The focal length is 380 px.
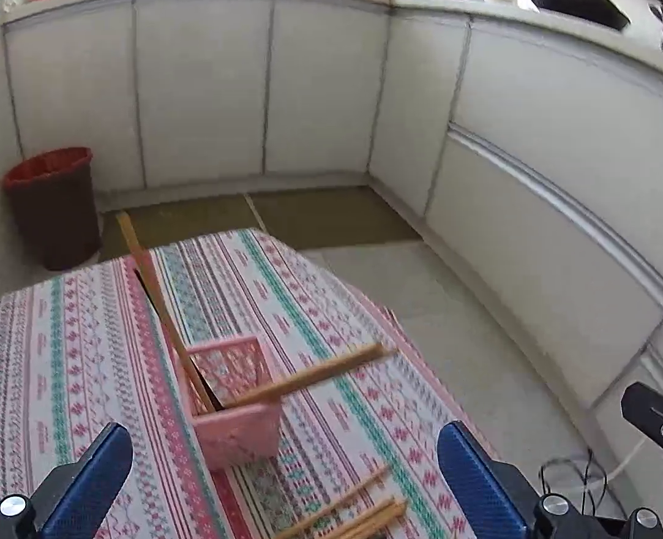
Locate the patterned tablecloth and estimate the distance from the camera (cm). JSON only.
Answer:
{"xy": [54, 375], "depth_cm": 34.1}

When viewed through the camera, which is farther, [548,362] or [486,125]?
[486,125]

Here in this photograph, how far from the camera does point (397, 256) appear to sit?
1127mm

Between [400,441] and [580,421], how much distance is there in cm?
61.2

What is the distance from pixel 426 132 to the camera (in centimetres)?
106.6

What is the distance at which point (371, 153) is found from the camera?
1.380 m

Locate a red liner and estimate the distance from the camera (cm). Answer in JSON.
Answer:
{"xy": [48, 165], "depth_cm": 85.4}

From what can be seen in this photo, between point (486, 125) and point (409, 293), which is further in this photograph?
point (409, 293)

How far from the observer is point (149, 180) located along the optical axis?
112.2cm

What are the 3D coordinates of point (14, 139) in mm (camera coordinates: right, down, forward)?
(-920, -440, 788)

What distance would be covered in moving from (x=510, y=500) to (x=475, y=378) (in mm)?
789

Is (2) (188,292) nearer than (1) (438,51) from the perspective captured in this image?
Yes

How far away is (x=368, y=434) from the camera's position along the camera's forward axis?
0.358 meters

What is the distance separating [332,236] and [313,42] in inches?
25.13

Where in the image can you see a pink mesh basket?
(235, 405)

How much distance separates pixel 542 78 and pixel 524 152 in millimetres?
183

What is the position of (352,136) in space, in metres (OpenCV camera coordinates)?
(0.083, -0.483, 1.316)

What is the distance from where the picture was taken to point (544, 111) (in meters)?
0.670

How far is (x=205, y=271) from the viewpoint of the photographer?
20.43 inches

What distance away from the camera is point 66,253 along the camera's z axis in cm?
86.1
